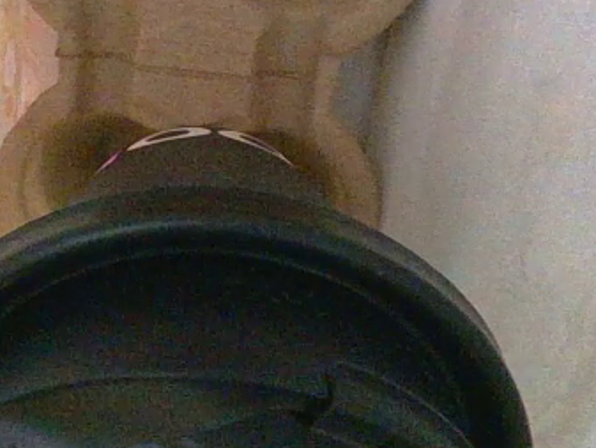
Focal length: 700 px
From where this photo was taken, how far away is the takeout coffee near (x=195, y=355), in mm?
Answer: 67 mm
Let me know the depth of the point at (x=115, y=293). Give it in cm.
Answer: 7.5 cm
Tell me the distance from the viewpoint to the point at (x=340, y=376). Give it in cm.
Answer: 6.9 cm
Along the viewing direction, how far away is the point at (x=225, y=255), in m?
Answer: 0.079 m
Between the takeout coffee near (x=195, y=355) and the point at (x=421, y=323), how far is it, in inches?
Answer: 1.2 in
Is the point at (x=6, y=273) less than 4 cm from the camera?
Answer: No
